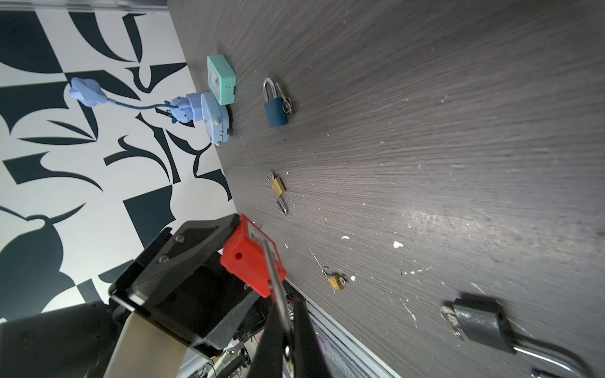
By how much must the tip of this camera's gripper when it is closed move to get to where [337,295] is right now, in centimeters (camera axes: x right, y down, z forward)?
(8.0, 11.1, 25.5)

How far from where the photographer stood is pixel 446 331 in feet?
0.662

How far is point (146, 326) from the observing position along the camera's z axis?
161 mm

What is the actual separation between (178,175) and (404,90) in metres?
0.697

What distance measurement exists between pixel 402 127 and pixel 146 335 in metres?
0.246

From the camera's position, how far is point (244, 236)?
12.7cm

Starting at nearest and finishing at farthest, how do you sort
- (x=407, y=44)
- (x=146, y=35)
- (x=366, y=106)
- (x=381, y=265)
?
(x=407, y=44) < (x=366, y=106) < (x=381, y=265) < (x=146, y=35)

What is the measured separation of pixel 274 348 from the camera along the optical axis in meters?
0.066

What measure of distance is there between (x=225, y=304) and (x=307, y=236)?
210 millimetres

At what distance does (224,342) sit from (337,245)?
0.186m

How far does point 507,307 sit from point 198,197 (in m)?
0.746

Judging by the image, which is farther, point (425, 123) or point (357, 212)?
point (357, 212)

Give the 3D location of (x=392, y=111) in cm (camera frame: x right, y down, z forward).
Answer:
(8.4, -6.1, 17.3)

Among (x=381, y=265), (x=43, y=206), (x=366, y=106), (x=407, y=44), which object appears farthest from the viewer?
(x=43, y=206)

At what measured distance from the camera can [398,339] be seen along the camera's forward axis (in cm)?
26.1

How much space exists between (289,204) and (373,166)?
19.8 centimetres

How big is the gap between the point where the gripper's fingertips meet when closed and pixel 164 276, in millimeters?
98

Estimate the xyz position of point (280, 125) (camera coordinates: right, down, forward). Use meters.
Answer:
(-0.012, -0.087, 0.299)

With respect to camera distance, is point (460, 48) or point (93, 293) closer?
point (460, 48)

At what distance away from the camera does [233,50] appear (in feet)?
1.185

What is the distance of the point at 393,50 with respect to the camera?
157 mm

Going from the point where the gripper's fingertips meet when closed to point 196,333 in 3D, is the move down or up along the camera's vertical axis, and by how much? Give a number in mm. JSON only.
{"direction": "down", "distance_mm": 52}

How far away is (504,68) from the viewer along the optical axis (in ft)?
0.380

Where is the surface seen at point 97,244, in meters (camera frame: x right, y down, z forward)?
(-0.542, 0.141, 0.598)

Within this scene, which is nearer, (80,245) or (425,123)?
(425,123)

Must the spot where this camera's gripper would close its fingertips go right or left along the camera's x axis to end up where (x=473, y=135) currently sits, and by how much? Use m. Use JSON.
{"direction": "right", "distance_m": 0.119}

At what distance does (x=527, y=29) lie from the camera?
0.105 meters
